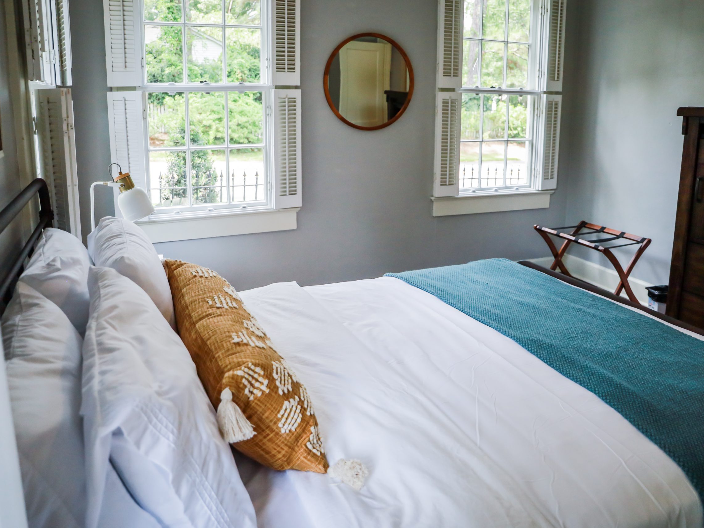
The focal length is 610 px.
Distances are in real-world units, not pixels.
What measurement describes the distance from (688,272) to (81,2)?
12.2 ft

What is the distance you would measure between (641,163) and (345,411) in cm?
361

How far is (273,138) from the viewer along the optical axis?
3907 mm

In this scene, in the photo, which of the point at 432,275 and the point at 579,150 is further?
the point at 579,150

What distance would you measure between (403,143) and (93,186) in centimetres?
226

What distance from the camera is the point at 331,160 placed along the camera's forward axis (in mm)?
4161

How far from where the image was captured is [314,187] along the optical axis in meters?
4.15

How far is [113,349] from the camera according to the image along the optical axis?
1.24 metres

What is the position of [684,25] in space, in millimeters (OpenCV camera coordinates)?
(2168, -1559, 3946)

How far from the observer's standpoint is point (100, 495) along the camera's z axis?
102 cm

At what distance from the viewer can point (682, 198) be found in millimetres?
3401

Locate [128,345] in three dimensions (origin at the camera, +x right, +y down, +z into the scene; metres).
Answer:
(-0.47, 0.17, 1.29)

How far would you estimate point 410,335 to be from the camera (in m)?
2.23

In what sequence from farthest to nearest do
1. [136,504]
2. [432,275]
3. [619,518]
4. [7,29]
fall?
[432,275] → [7,29] → [619,518] → [136,504]

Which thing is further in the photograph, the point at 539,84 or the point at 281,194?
the point at 539,84

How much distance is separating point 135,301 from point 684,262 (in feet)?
10.2

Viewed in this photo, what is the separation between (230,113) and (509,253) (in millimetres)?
2507

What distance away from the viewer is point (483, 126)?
15.4 ft

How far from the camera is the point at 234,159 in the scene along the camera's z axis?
12.9 feet

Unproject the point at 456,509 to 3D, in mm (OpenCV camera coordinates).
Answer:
(227, 532, 1314)

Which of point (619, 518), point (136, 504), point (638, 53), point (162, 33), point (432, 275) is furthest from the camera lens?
point (638, 53)

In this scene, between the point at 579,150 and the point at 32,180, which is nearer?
the point at 32,180

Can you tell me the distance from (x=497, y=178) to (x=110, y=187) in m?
2.89
